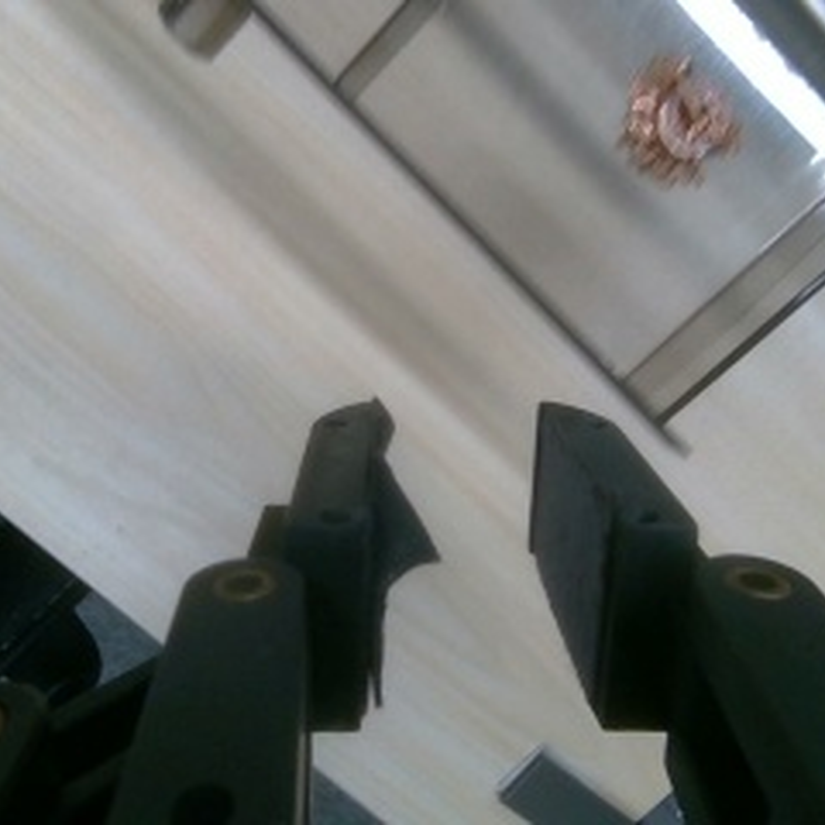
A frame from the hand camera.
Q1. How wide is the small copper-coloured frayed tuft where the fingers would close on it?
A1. 1.1 in.

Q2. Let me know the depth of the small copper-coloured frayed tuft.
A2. 7.4 in.

